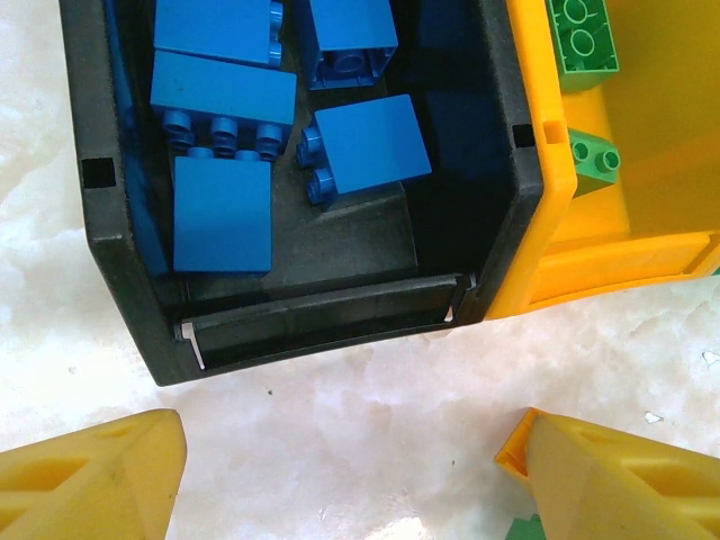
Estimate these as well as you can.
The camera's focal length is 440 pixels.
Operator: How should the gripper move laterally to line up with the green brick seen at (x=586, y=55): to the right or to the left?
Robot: Right.
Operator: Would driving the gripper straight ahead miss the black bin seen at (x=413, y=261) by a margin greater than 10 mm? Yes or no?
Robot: Yes.
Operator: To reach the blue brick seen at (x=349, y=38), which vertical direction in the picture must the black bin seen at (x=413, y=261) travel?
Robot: Up.
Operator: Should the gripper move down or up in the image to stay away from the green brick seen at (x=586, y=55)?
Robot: Down.
